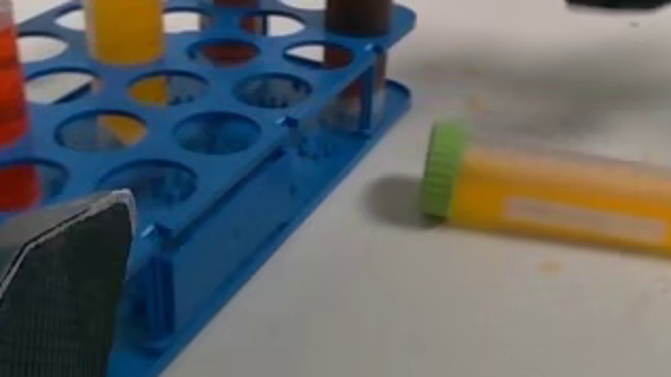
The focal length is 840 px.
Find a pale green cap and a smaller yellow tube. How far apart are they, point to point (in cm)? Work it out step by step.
Pale green cap: pixel (449, 134), depth ≈ 29.9 cm
Smaller yellow tube: pixel (498, 187), depth ≈ 29.4 cm
Difference in the image plane ≈ 2.5 cm
Depth difference = 29.9 - 29.4 = 0.5 cm
Distance = √(difference in the image plane² + depth difference²) = √(2.5² + 0.5²) = 2.5 cm
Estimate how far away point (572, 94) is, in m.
0.396
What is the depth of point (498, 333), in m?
0.253
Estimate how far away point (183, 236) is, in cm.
22.8
